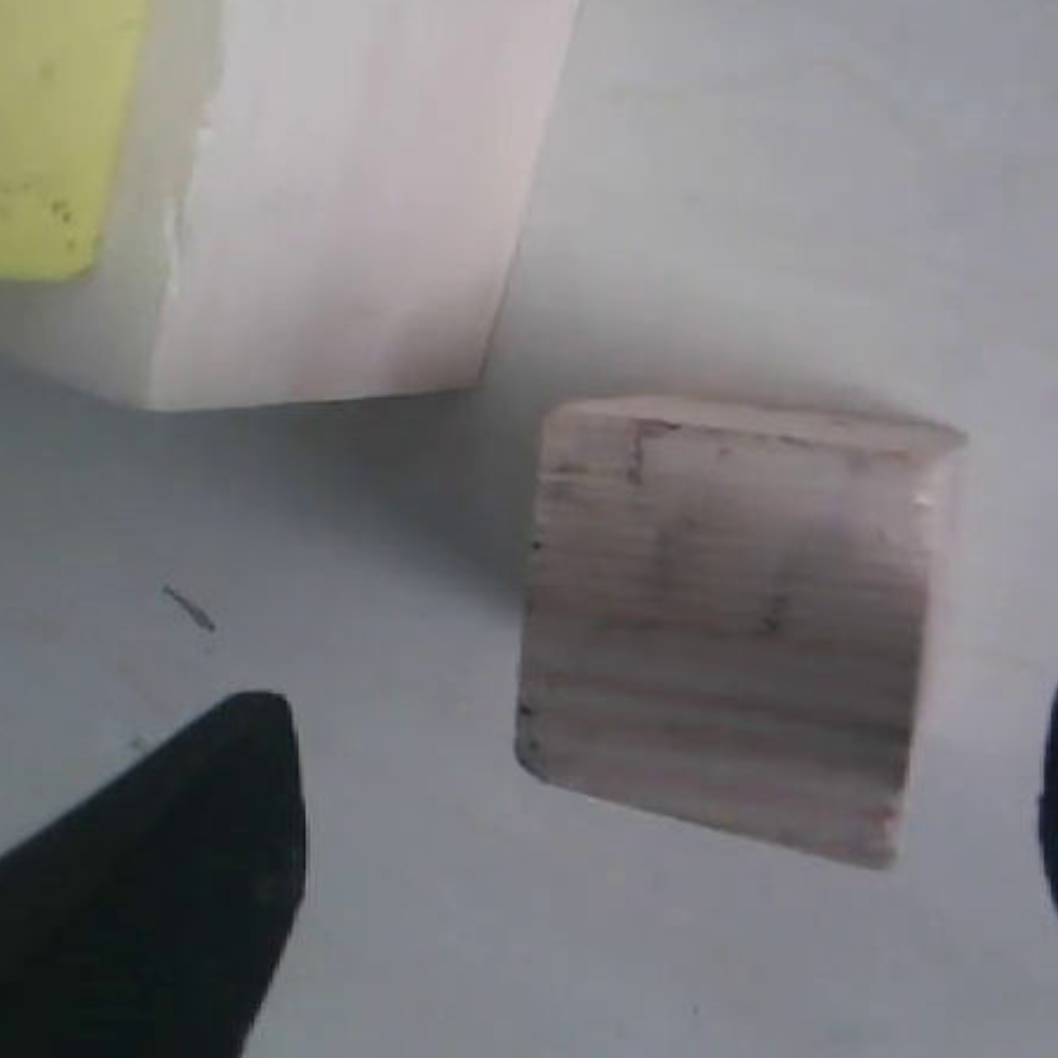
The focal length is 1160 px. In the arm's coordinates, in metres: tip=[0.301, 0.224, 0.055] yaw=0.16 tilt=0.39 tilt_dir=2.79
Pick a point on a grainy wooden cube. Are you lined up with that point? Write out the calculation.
Grainy wooden cube: at (734, 621)
Going straight down, the gripper lands at: (735, 693)
Offset right in the picture ≈ -0.001 m
Offset up in the picture ≈ 0.009 m
Picture right, in the arm's axes = (cos(yaw), sin(yaw)) = (cos(0.16), sin(0.16)) = (0.987, 0.159)
Picture up, in the arm's axes = (-sin(yaw), cos(yaw)) = (-0.159, 0.987)
Move = offset right * picture right + offset up * picture up = -0.001 * (0.987, 0.159) + 0.009 * (-0.159, 0.987) = (-0.002, 0.009) m
Goal = tip + move = (0.301, 0.224) + (-0.002, 0.009) = (0.299, 0.233) m
Length of the move = sqrt((-0.002)^2 + 0.009^2) = 0.009 m
Lined up (within 0.02 m)? 0.009 < 0.02, so yes
